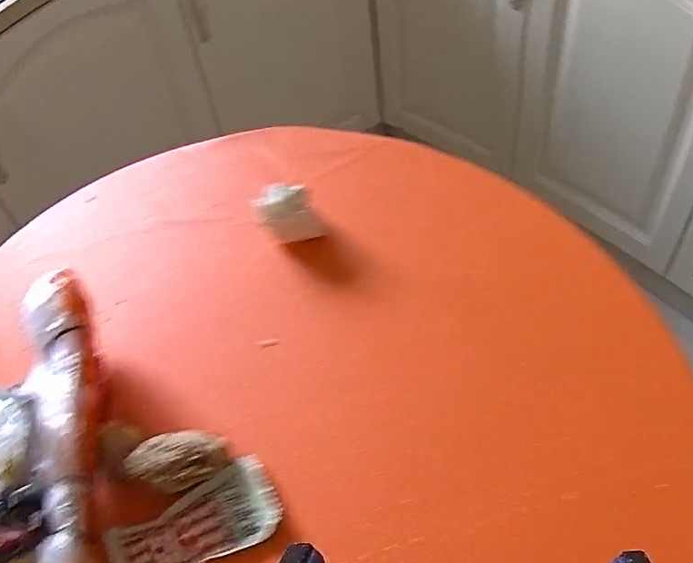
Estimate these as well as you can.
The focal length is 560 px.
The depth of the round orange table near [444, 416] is 0.259 metres.
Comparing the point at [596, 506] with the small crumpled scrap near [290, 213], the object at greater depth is the small crumpled scrap near [290, 213].
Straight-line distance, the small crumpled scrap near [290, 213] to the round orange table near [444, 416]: 0.148 metres.
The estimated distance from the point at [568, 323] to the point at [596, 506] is 0.101 metres.
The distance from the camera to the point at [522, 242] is 0.320 metres.
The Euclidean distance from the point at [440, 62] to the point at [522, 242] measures 1.011 metres.
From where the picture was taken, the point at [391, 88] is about 1.402 metres away.
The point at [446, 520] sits 0.227 metres from the camera.
